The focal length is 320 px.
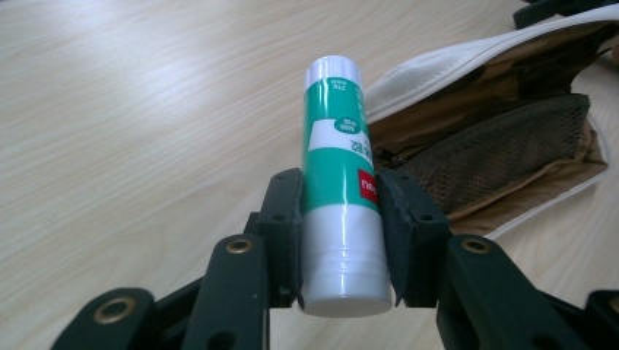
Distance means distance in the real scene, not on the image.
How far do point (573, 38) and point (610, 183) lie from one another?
12.0 centimetres

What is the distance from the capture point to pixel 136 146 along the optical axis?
0.23 metres

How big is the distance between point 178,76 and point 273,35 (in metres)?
0.11

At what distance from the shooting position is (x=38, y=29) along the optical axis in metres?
0.31

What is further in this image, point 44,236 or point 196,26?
point 196,26

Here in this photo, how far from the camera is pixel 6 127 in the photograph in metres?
0.23

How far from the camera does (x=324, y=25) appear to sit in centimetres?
36.1

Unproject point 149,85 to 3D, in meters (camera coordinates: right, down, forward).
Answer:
(-0.138, -0.078, 0.272)

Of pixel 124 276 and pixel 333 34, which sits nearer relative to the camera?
pixel 124 276

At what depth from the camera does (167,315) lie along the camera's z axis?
65 mm

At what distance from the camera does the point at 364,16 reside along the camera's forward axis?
15.04 inches

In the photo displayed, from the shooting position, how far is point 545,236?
0.21 meters

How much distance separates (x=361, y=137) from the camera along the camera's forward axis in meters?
0.12

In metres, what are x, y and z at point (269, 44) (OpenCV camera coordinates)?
(-0.042, -0.136, 0.328)

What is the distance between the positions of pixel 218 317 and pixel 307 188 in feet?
0.18

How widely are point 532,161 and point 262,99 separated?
217 mm

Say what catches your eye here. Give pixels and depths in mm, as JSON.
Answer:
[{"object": "pouch", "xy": [497, 146], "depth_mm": 214}]

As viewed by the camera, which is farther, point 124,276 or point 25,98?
point 25,98
